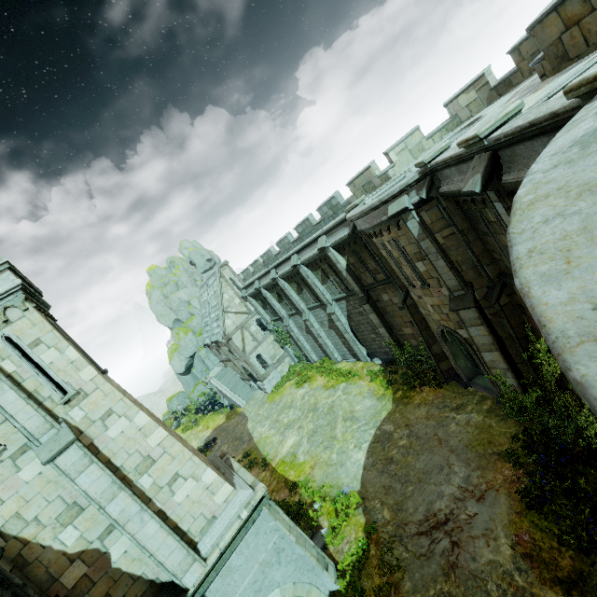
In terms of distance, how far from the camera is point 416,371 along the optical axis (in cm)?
1847

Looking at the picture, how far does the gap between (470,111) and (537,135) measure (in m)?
13.8

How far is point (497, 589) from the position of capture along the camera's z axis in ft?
27.7

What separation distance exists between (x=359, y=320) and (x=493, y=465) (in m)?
11.7

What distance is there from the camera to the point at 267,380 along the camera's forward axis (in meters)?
30.6

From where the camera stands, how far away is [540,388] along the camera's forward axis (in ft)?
36.7

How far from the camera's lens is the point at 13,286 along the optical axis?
8.51 metres

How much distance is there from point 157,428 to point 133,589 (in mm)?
4169

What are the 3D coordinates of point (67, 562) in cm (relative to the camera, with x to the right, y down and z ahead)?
(-616, 706, 796)

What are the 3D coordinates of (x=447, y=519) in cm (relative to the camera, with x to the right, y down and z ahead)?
(535, 793, 1073)

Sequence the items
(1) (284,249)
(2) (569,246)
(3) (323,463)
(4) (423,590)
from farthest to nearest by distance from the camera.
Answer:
(1) (284,249) > (3) (323,463) > (4) (423,590) > (2) (569,246)

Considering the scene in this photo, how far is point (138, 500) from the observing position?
28.0 feet

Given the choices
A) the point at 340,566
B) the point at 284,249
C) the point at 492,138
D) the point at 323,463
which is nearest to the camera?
the point at 492,138

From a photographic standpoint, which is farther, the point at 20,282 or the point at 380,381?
the point at 380,381

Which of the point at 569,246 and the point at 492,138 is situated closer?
the point at 569,246

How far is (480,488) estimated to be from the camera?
10828 millimetres

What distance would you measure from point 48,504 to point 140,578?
336 centimetres

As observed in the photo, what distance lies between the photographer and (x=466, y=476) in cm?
1150

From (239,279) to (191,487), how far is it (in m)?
23.7

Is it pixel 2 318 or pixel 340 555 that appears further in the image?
pixel 340 555

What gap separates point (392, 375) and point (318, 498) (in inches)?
343

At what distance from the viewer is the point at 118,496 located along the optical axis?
840cm

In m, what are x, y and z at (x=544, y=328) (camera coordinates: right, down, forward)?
(0.99, 0.12, 1.21)
